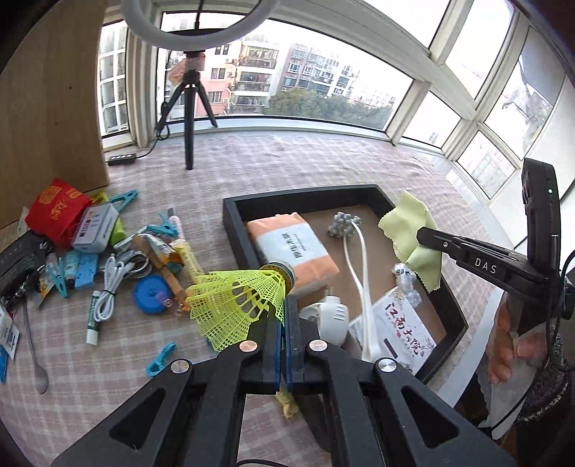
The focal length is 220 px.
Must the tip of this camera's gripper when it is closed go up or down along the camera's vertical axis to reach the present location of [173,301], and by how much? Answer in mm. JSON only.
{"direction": "down", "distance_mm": 33}

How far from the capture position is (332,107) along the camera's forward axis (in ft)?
1.947

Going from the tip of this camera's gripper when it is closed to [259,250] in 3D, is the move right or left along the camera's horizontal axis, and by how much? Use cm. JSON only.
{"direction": "left", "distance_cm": 2.9}

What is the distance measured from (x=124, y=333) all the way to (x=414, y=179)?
841 millimetres

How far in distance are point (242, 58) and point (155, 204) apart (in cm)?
38.8

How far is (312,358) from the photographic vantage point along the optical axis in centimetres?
7.3

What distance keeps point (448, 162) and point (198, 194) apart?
1427 millimetres

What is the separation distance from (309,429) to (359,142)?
765mm

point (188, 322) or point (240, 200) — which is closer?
point (188, 322)

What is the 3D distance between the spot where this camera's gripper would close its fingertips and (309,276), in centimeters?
12.7

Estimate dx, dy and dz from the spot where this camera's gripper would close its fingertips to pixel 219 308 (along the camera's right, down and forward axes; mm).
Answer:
(-42, 8, 5)

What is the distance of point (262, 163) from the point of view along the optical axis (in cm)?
44.0

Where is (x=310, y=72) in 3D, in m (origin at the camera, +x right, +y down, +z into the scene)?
(0.071, -0.464, 0.462)

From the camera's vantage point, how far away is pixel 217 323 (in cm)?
13.5

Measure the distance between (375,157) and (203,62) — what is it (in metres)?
0.561

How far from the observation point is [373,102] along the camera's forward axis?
62.5cm

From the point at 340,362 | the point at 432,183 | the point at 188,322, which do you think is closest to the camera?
the point at 340,362

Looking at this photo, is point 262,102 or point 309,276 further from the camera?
point 262,102

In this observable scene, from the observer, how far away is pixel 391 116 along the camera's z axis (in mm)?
712

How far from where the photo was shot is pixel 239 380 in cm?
6.1

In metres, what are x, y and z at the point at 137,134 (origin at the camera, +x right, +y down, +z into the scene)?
(-0.320, -0.237, 0.359)

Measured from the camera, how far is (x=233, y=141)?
46.2cm

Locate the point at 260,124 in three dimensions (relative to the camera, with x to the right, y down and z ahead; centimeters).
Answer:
(-6.2, -31.6, 52.1)

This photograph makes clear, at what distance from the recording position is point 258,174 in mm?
416

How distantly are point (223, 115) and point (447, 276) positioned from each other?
26.47 inches

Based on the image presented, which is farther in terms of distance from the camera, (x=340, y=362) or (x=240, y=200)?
(x=240, y=200)

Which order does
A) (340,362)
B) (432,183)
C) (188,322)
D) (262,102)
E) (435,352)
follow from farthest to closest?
(432,183)
(262,102)
(435,352)
(188,322)
(340,362)
